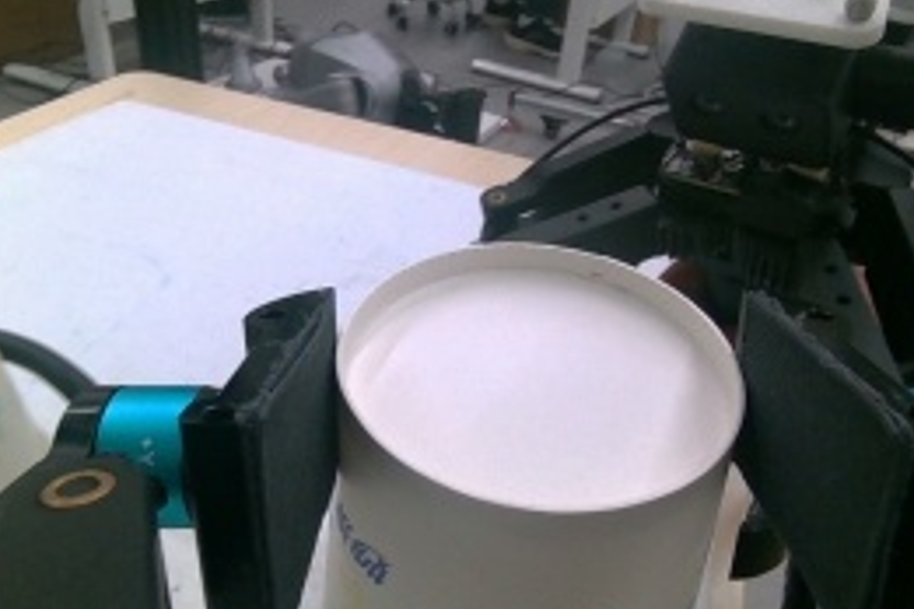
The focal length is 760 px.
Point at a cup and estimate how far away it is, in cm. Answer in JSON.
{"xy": [544, 383], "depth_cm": 9.5}
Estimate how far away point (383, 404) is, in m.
0.090
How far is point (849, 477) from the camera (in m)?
0.076
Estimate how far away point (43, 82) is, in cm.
215.9
